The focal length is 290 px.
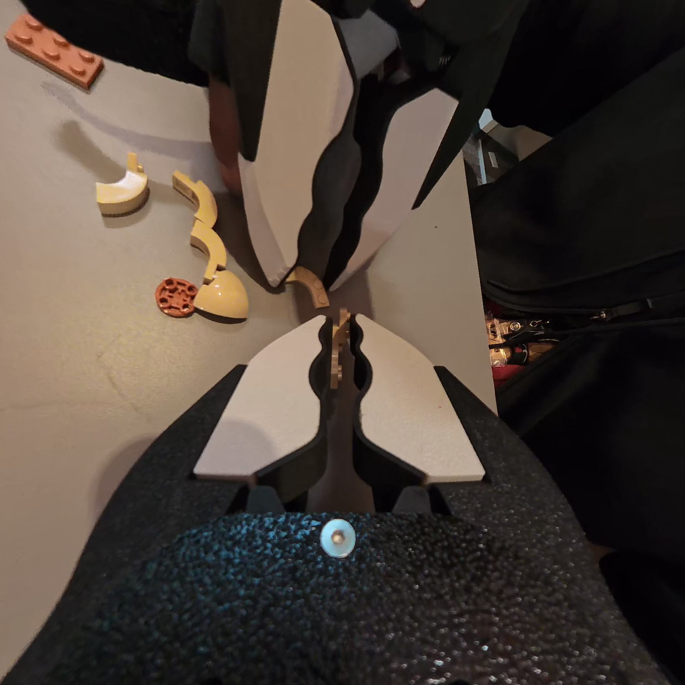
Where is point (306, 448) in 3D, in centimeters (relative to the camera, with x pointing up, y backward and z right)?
(-2.5, -6.8, -0.9)

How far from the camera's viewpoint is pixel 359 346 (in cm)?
10.3

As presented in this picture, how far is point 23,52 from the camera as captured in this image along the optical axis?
0.353 feet

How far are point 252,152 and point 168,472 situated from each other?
3.68 inches

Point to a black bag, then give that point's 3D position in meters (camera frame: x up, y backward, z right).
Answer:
[593, 222], at (0.098, -0.235, 0.205)

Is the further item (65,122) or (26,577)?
(65,122)

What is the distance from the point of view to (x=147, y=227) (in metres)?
0.119

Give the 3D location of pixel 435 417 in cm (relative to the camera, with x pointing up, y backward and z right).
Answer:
(-2.0, -7.6, 2.5)

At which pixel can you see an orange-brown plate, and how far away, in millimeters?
(53, 50), 109 millimeters

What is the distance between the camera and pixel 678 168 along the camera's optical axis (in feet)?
0.646

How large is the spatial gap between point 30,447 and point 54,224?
0.078m

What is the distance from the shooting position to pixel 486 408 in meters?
0.080

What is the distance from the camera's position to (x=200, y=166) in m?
0.135

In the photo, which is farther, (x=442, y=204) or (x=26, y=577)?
(x=442, y=204)

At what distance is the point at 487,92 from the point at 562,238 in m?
0.199

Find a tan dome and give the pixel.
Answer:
[222, 297]

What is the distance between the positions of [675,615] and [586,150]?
35.2 cm

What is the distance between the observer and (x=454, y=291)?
216mm

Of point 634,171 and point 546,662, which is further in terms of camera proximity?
point 634,171

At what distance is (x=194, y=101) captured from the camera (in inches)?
5.48

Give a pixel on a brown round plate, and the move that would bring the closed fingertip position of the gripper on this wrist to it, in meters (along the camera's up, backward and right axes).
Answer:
(176, 298), offset (0.007, 0.024, -0.068)
